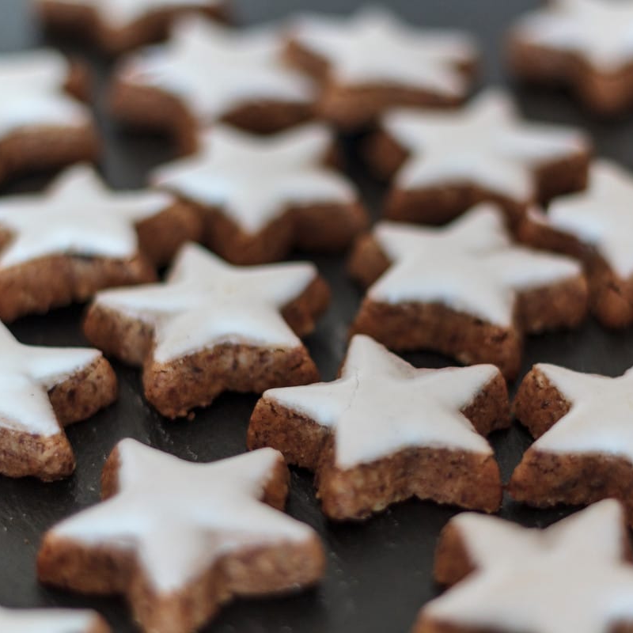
Give an estimate of the overall length of the glazed cookie top at pixel 184,513. Give it in inches. Round it. Use a full sentence.
=> Lengthwise, the glazed cookie top at pixel 184,513 comes in at around 2 in.
Quick one: depth of the brown cookie base at pixel 623,474? Give it in inches. Round it. Use a full sentence.
=> The camera is separated from the brown cookie base at pixel 623,474 by 13 in.
Guess how far the glazed cookie top at pixel 184,513 is from the lens. Give it in inches. Round it. Use a full sentence.
=> The camera is separated from the glazed cookie top at pixel 184,513 by 13 in.
